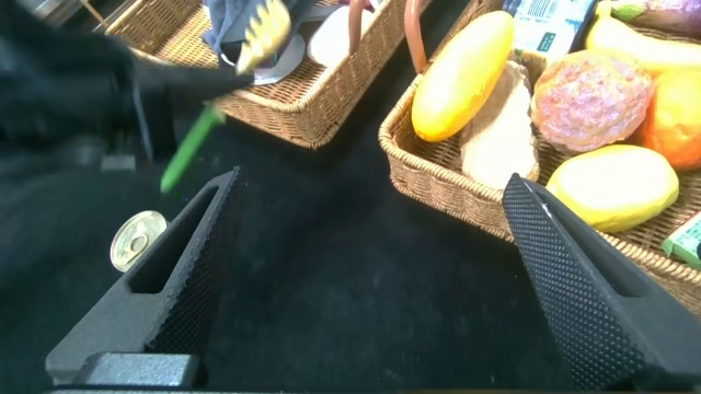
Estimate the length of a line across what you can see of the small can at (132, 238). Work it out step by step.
Real size ≈ 6.5 cm
Edge pixels: (112, 261), (157, 212)
Size in the image = √((157 − 112)² + (261 − 212)²) = 67 px
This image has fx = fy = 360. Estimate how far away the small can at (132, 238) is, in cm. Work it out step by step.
Depth = focal length × real size ÷ size in the image = 360 × 6.5 ÷ 67 = 34.9 cm
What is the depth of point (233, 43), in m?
0.398
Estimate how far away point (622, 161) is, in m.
0.248
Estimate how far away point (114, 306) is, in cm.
7.7
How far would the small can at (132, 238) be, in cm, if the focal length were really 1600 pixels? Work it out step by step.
Depth = focal length × real size ÷ size in the image = 1600 × 6.5 ÷ 67 = 155.2 cm
